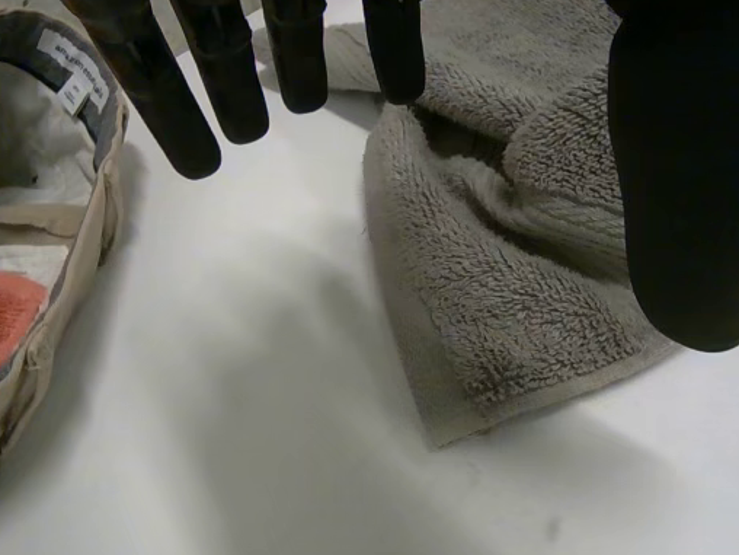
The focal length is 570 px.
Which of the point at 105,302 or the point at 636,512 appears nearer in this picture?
the point at 636,512

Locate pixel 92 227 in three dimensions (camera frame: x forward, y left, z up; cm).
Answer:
(25.3, 12.0, 2.2)

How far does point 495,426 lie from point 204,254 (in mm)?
173

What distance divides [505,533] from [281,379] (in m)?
0.094

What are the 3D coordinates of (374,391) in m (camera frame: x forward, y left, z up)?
(0.184, -0.002, -0.036)

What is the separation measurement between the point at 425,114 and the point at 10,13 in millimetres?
272

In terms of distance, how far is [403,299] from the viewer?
0.202m

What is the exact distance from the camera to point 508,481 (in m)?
0.147

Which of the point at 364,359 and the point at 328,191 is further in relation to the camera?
the point at 328,191

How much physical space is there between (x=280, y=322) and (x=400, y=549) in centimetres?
10.3

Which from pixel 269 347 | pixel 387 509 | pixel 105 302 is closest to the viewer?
pixel 387 509

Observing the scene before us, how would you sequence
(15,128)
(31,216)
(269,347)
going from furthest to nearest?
(15,128)
(31,216)
(269,347)

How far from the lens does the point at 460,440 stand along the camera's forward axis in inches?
6.31

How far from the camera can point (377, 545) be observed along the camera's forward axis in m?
0.149

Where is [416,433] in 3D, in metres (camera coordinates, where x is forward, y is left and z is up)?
(0.168, -0.014, -0.046)

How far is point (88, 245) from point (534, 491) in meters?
0.209

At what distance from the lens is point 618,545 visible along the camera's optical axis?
0.129 m

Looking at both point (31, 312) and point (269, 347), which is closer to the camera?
point (269, 347)

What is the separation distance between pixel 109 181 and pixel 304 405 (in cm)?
16.0

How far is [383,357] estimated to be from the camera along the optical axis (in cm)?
19.3

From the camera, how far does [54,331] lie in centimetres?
21.9

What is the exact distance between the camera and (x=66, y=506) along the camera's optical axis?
19.5 centimetres

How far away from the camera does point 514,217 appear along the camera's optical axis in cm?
19.2
